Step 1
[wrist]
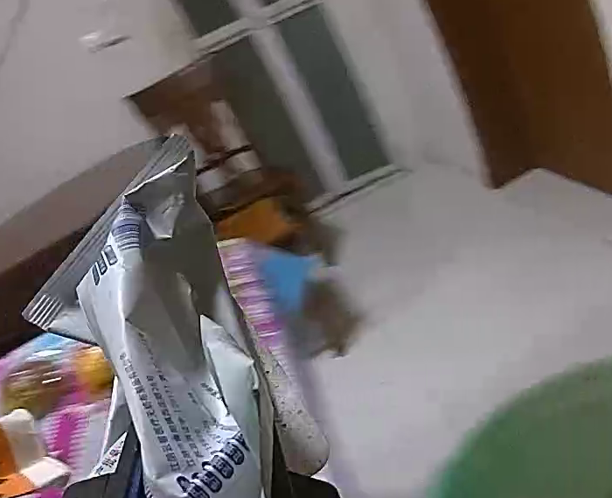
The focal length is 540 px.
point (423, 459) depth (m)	1.22
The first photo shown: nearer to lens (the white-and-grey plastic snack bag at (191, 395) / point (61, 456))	white-and-grey plastic snack bag at (191, 395)
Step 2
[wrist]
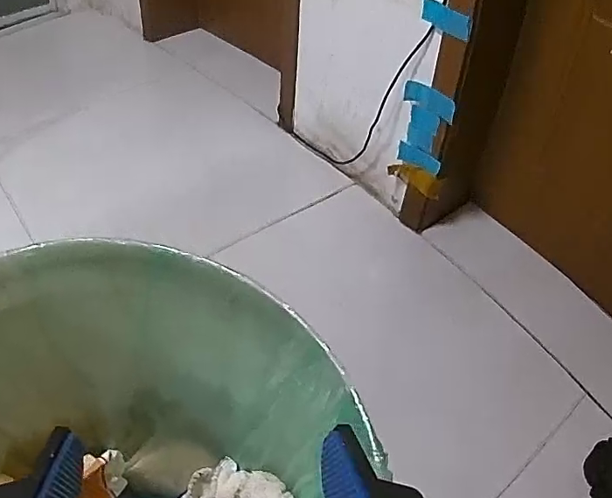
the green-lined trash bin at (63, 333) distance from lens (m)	0.26
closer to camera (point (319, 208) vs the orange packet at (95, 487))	orange packet at (95, 487)
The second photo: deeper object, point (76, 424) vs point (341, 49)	point (341, 49)
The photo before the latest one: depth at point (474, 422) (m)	1.26
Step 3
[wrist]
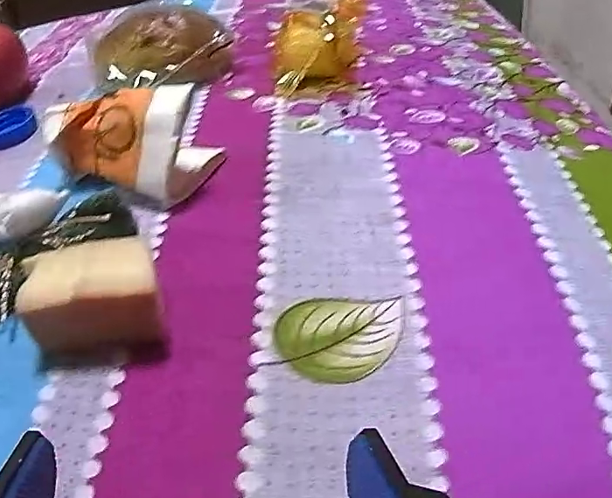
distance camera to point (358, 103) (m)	0.32
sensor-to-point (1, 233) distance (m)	0.19
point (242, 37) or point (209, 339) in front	point (209, 339)
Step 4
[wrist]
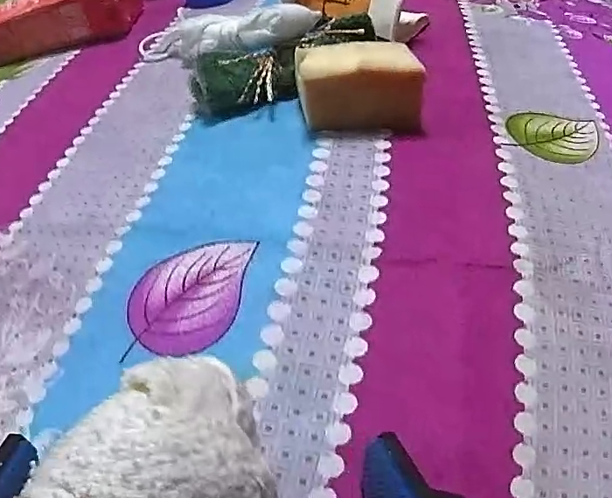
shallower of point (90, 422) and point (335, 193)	point (90, 422)
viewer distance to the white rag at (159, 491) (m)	0.09
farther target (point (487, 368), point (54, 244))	point (54, 244)
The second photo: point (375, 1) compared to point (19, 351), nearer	point (19, 351)
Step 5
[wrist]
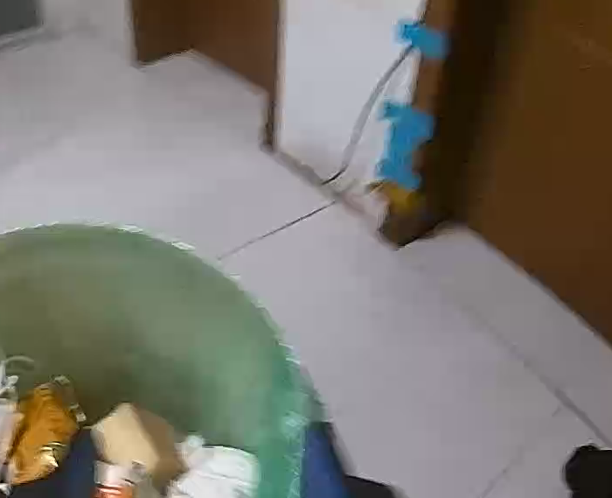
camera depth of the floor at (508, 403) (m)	1.11
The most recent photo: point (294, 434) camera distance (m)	0.20
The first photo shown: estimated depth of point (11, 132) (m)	2.22
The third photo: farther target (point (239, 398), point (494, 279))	point (494, 279)
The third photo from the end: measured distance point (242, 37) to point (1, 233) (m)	0.29
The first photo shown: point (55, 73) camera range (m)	2.20
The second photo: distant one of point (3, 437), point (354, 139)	point (354, 139)
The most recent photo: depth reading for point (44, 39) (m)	2.33
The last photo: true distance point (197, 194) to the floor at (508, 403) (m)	0.98
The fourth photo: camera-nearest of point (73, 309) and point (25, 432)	point (25, 432)
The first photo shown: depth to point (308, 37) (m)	2.54
